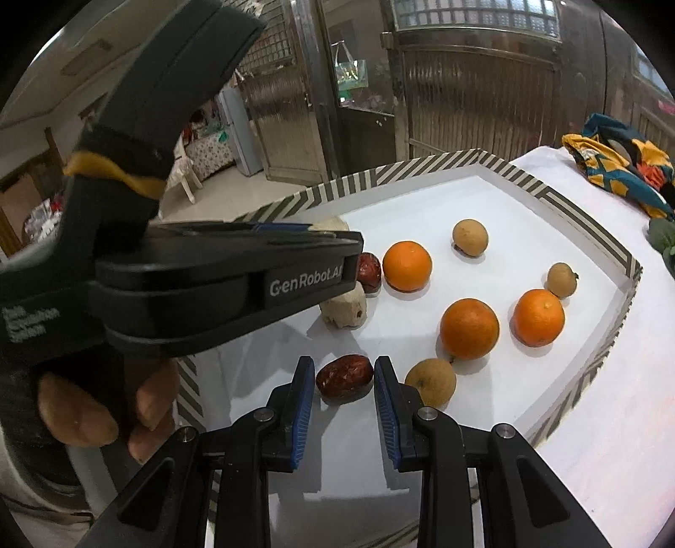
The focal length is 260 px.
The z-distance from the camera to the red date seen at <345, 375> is 0.116 meters.
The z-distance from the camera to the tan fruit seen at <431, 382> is 0.103 meters.
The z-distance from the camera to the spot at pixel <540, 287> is 0.147 meters.
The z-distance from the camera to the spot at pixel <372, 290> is 0.162 meters.
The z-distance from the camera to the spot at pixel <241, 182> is 2.379 meters.
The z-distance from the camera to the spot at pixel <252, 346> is 0.154 meters.
